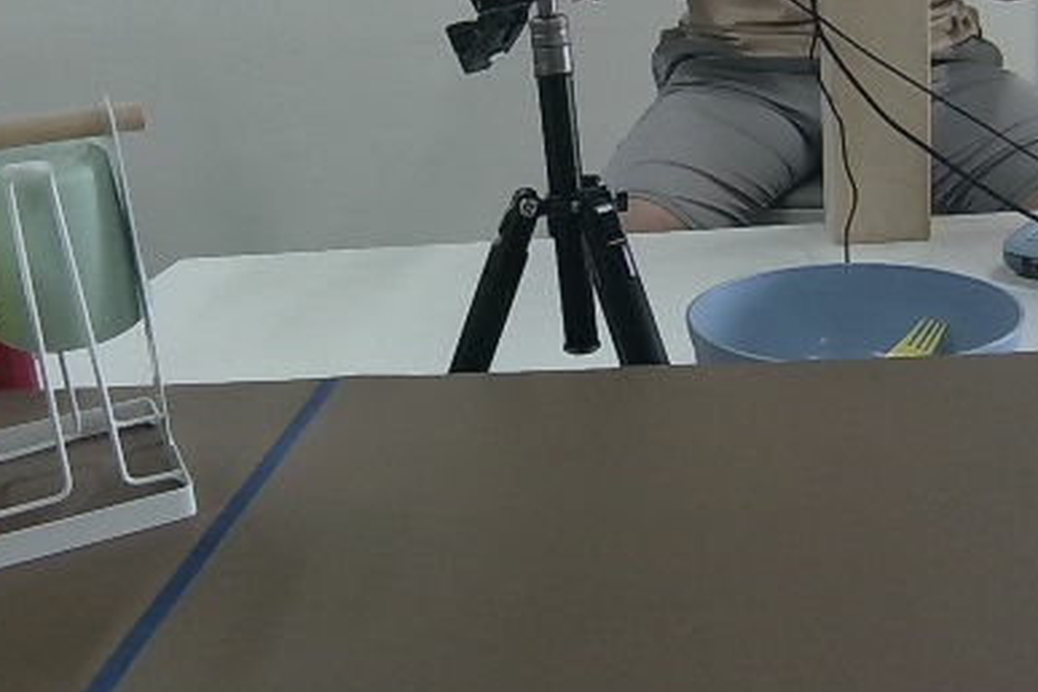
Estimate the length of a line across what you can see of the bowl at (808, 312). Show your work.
True span ≈ 19.6 cm
Opposite edges: (687, 317), (1017, 304)
Apparent span = √((1017 − 687)² + (317 − 304)²) = 330 px
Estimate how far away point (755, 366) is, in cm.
65.9
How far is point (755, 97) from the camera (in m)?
1.585
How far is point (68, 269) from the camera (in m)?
0.544
